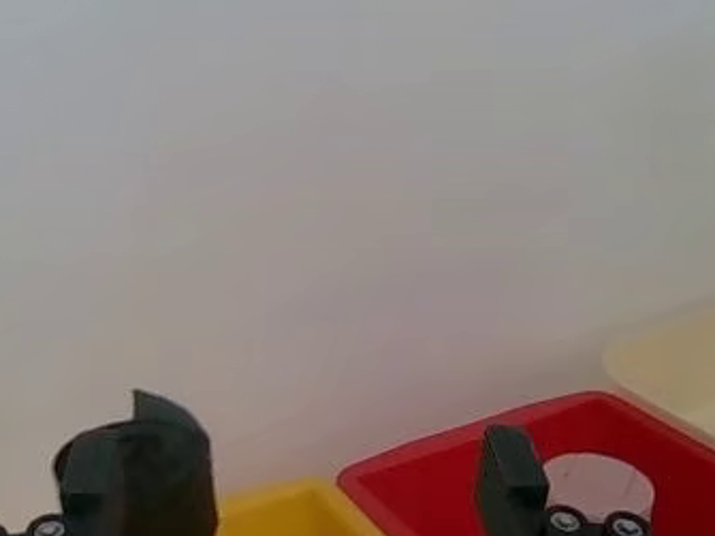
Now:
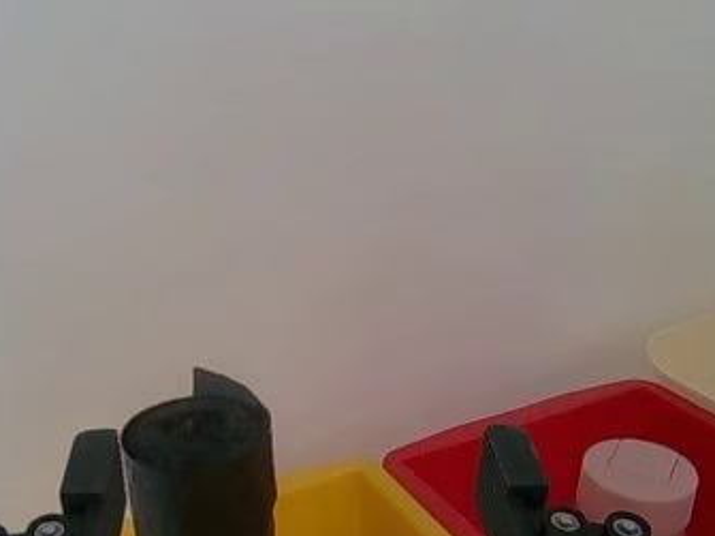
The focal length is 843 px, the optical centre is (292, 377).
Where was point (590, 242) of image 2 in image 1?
[545, 254]
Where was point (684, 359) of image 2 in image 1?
[640, 372]
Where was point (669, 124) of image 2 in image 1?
[623, 137]
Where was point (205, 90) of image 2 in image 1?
[150, 98]
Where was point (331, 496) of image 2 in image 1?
[283, 515]
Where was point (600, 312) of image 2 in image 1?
[557, 325]
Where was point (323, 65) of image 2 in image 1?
[272, 73]
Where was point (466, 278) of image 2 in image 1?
[421, 291]
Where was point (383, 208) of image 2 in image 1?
[335, 219]
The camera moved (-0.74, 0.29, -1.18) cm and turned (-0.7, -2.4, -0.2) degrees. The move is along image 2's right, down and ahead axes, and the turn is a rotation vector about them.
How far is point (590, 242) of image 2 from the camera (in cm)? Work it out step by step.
In image 1: (545, 254)
Lens distortion: small
With the camera's turn undone = (545, 254) rotated by (0.7, 2.4, 0.2) degrees = (585, 243)
Disparity in x = 585 - 590 = -5 px, too small to triangulate
Depth by eye ≈ 51.8 cm
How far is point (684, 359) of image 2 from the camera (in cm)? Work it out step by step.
In image 1: (640, 372)
Lens distortion: small
With the camera's turn undone = (640, 372) rotated by (0.7, 2.4, 0.2) degrees = (682, 363)
Disparity in y = 363 - 359 = 4 px, too small to triangulate
Depth by eye ≈ 57.2 cm
